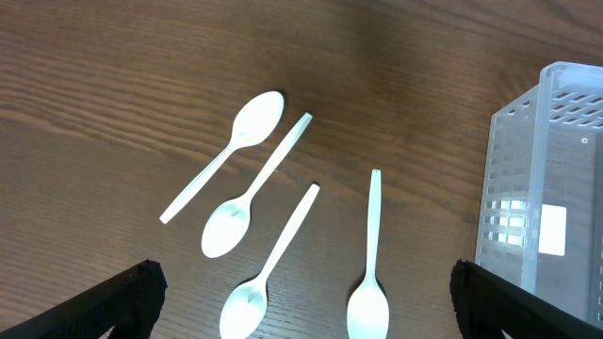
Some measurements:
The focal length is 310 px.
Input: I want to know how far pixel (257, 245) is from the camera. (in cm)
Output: 29.3 centimeters
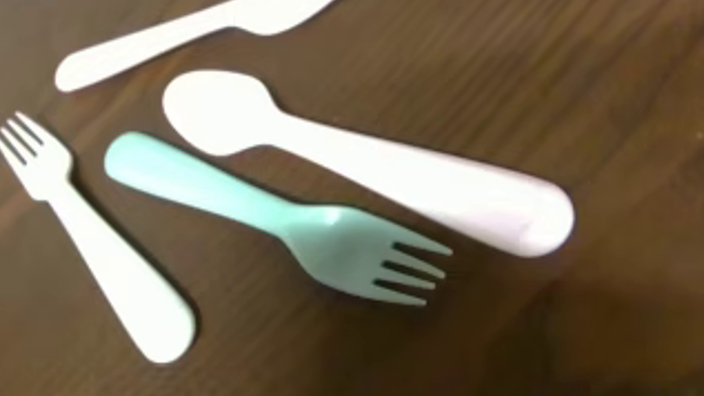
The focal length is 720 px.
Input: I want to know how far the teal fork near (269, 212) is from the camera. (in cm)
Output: 24.9 centimeters
